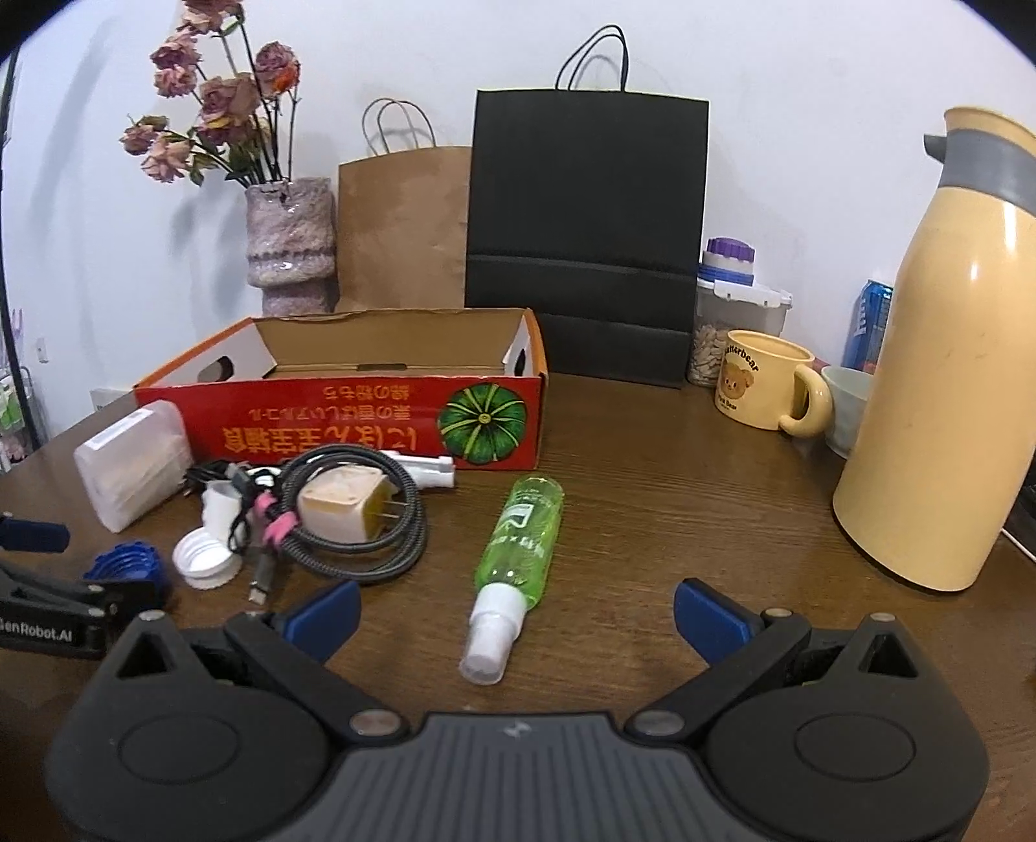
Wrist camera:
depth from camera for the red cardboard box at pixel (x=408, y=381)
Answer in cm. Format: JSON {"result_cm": 30.3}
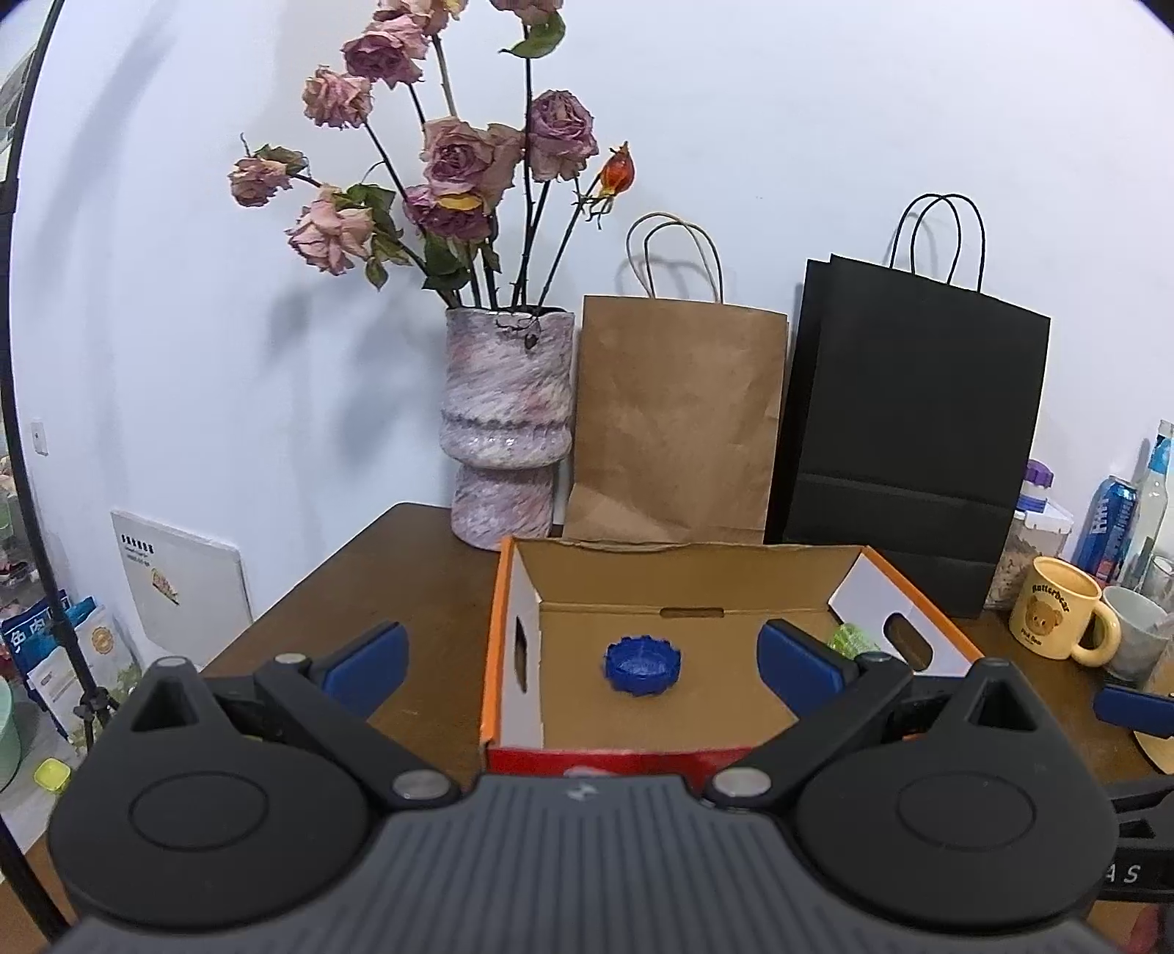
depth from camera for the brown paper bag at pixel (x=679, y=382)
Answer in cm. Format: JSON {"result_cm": 51.8}
